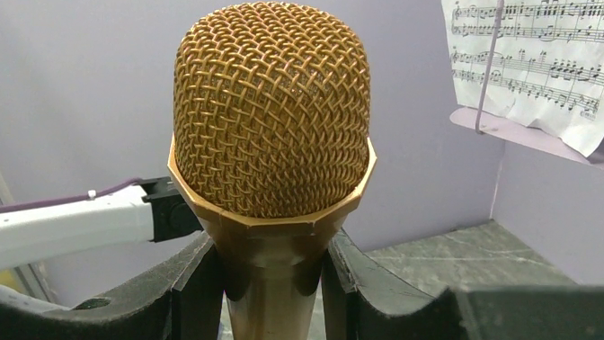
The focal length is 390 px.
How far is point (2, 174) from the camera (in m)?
0.683
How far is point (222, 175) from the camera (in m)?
0.075
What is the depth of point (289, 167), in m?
0.074
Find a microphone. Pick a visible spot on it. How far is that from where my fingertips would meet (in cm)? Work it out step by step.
Where the fingertips would meet: at (276, 231), depth ≈ 14.9 cm
Microphone: at (271, 161), depth ≈ 7.3 cm
Forward = object depth − fingertip depth = 7.3 − 14.9 = -7.6 cm
Right of the fingertips ≈ 0.2 cm
Down from the fingertips ≈ -2.3 cm
Straight-line distance = √(forward² + right² + down²) = √((-7.6)² + 0.2² + (-2.3)²) = 7.9 cm
